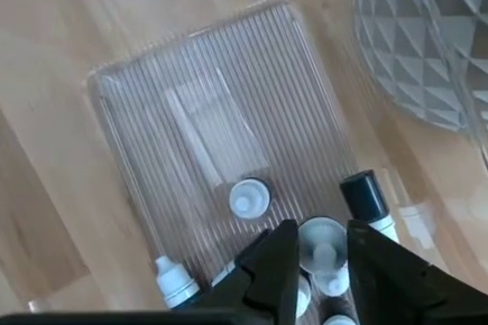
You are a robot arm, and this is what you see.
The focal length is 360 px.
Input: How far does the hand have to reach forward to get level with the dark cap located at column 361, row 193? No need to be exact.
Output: 7 cm.
